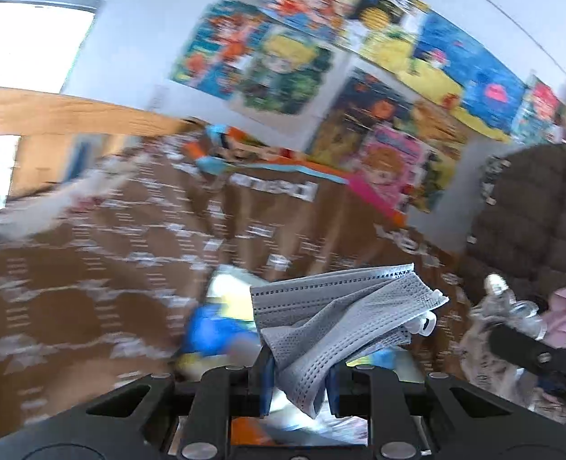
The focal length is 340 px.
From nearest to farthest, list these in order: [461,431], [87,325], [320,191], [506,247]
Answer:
[461,431] < [87,325] < [320,191] < [506,247]

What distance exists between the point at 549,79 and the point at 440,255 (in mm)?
992

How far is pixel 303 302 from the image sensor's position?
0.456 ft

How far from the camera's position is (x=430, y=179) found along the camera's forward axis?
3.796 ft

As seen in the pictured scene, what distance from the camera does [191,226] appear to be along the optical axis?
495 millimetres

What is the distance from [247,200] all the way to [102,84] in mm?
925

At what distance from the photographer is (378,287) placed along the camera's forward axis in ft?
0.477

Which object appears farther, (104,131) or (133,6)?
(133,6)

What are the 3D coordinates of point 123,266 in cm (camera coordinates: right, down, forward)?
(-16.0, 3.2, 31.2)

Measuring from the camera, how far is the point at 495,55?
1.042 metres

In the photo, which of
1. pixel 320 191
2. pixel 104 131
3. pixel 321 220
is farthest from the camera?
pixel 320 191

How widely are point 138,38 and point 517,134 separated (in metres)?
1.516

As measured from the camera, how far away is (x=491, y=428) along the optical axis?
0.054 m

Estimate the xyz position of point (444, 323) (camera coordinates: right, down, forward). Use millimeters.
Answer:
(324, 182, 606)

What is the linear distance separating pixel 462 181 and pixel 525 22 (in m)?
0.854

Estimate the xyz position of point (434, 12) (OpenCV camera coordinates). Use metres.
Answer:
(0.561, -0.868, 1.017)

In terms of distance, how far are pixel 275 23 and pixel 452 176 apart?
853 millimetres

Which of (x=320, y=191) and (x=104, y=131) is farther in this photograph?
(x=320, y=191)

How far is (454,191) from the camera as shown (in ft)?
3.825

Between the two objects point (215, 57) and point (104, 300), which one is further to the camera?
point (215, 57)

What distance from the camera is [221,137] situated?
0.962m

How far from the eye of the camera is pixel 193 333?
0.305m

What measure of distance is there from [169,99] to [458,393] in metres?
1.246
